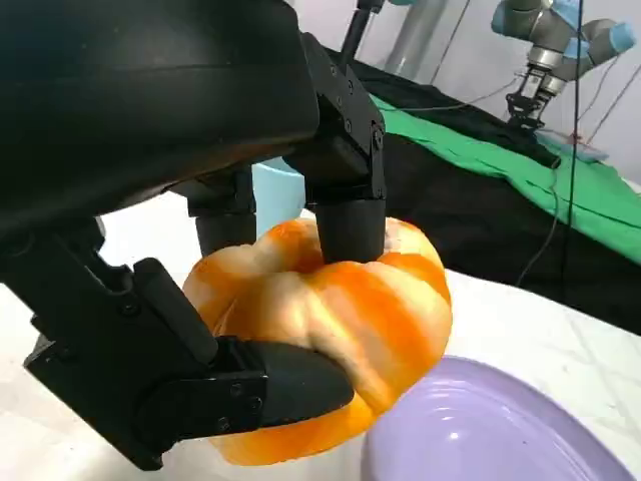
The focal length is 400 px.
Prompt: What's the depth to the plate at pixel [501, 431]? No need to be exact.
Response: 29 cm

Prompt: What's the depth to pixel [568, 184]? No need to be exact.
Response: 78 cm

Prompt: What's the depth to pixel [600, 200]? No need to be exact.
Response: 76 cm

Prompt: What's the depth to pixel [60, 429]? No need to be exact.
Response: 20 cm

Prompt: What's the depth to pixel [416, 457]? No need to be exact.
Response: 25 cm

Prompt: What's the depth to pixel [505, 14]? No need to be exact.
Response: 95 cm

